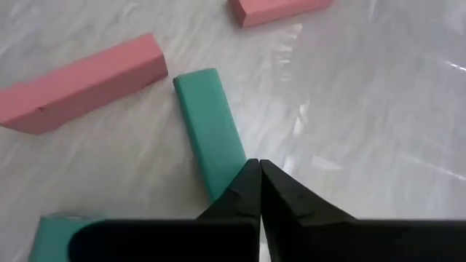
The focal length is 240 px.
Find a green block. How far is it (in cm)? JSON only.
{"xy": [212, 132], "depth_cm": 11.4}
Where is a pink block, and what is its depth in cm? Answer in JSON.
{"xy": [44, 102], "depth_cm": 10.2}
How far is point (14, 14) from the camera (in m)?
0.13
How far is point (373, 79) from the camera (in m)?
0.17
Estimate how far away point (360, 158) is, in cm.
15.0
